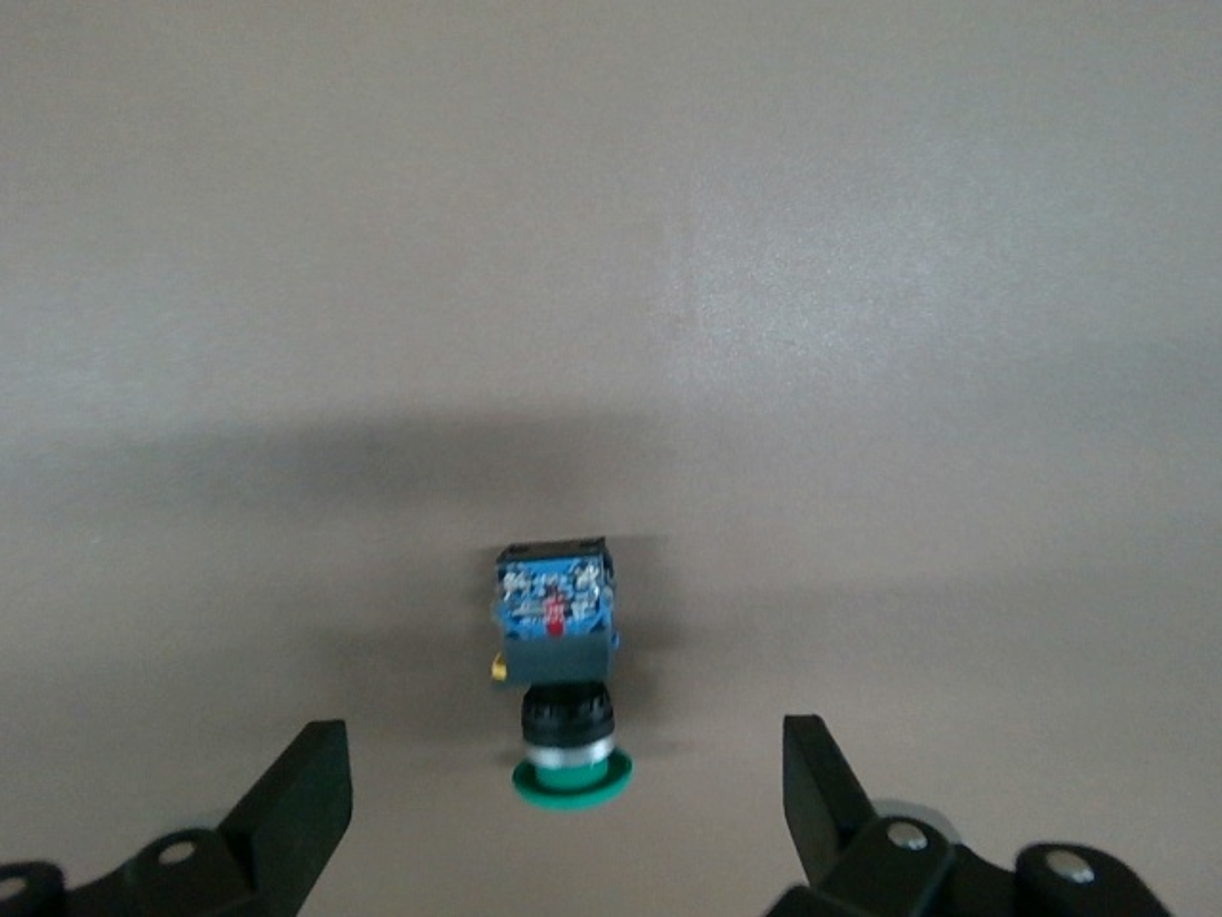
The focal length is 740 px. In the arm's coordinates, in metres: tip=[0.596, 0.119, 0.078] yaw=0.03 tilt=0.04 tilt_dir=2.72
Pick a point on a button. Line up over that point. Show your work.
Button: at (558, 660)
Where the gripper would land: (583, 648)
Error right in the picture ≈ -0.008 m
Error up in the picture ≈ -0.003 m
Picture right, in the arm's axes = (cos(yaw), sin(yaw)) = (cos(0.03), sin(0.03)) = (1.000, 0.030)
Picture up, in the arm's axes = (-sin(yaw), cos(yaw)) = (-0.030, 1.000)
Move = error right × picture right + error up × picture up = -0.008 × (1.000, 0.030) + (-0.003) × (-0.030, 1.000) = (-0.008, -0.003) m
New position = tip + move = (0.596, 0.119) + (-0.008, -0.003) = (0.588, 0.116) m
Distance to move = √((-0.008)² + (-0.003)²) = 0.009 m
Lined up before moving (within 0.02 m)? 0.009 < 0.02, so yes
